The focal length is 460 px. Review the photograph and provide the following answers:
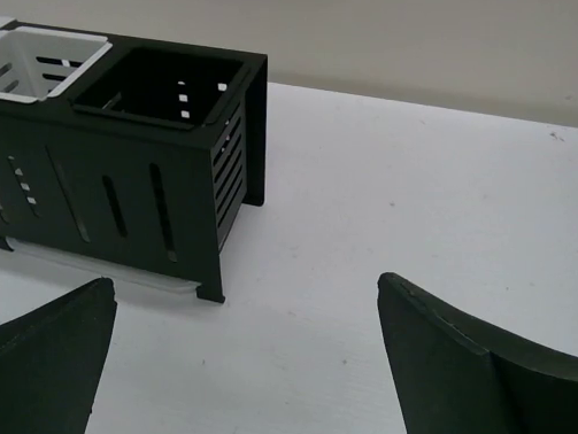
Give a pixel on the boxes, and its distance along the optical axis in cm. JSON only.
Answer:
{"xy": [110, 190], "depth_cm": 25.1}

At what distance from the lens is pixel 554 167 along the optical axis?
0.44 metres

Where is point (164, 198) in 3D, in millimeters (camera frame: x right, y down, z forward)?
(-69, -10, 247)

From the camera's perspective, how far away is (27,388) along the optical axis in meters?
0.09

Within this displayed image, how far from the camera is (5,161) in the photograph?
0.25 metres

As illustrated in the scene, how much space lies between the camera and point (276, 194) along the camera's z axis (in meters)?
0.39

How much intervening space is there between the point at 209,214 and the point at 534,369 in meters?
0.19

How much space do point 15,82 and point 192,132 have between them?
17.6cm

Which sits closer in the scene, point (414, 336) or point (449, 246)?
point (414, 336)

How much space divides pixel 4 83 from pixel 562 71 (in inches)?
19.74

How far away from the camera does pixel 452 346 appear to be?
0.302ft

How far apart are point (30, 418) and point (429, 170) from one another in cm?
38.8

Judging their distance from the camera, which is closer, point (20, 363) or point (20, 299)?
point (20, 363)

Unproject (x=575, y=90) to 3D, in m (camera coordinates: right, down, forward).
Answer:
(0.292, -0.130, 0.481)

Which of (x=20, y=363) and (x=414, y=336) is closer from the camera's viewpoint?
(x=20, y=363)

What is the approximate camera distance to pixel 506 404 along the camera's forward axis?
7.3cm

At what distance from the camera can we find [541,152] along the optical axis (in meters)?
0.45

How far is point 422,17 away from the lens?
0.46 meters
